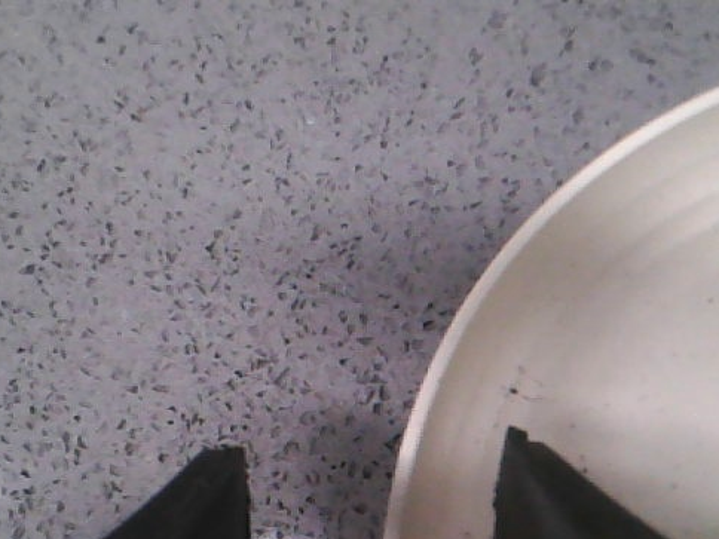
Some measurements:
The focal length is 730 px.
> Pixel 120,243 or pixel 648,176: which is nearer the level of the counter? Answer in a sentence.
Pixel 120,243 is lower.
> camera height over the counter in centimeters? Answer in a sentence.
It's 16.0 centimeters up.
